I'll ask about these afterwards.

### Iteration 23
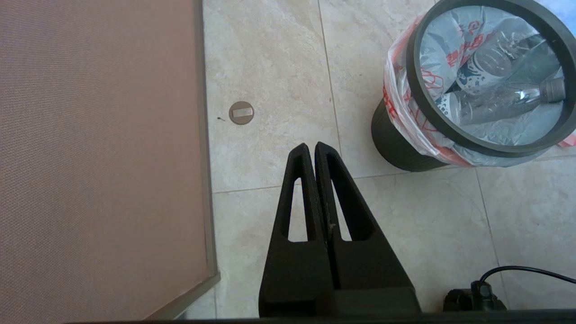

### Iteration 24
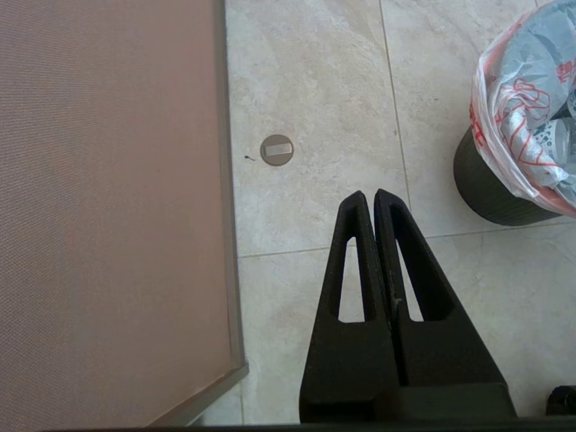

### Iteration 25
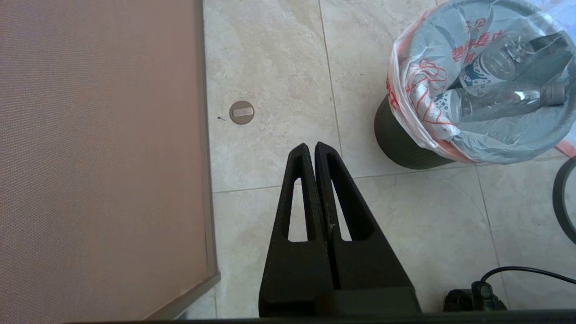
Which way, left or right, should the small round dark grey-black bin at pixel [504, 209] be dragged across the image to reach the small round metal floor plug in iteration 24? left
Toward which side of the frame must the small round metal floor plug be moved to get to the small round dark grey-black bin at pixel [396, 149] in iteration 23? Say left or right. right
